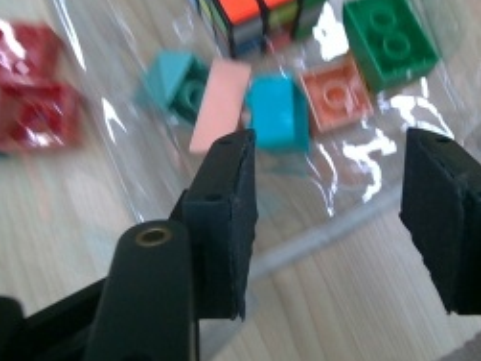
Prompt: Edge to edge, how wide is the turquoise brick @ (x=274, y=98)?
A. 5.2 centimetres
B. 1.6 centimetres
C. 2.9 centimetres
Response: C. 2.9 centimetres

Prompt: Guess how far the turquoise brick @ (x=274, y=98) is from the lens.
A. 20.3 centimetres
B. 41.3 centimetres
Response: A. 20.3 centimetres

